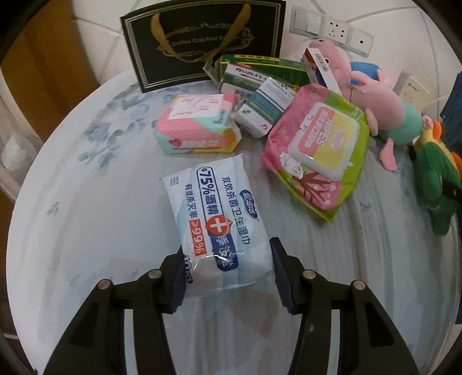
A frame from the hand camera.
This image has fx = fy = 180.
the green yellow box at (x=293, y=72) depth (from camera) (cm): 22.8
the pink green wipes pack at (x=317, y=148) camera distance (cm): 16.1
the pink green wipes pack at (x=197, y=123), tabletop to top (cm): 4.7
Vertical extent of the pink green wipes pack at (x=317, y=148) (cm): 5.7
